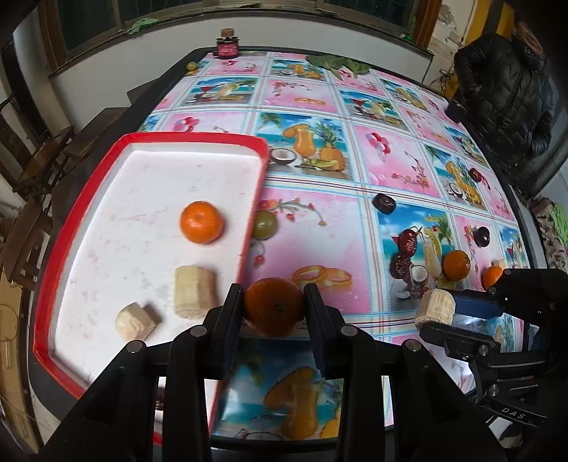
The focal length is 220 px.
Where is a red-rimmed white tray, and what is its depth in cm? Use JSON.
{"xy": [119, 249], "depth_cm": 18.0}
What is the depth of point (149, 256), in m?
0.18
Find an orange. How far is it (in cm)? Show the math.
Position in the image: (202, 223)
Opposite edges: (188, 205), (214, 240)
Apparent size = √((214 − 188)² + (240 − 205)²) = 44 px
Real size ≈ 3.6 cm
Depth = focal length × real size ÷ apparent size = 220 × 3.6 ÷ 44 = 18.0 cm
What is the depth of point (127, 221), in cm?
19.6
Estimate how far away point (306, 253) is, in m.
0.20
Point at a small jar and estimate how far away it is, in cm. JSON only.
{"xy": [231, 47], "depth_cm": 40.5}
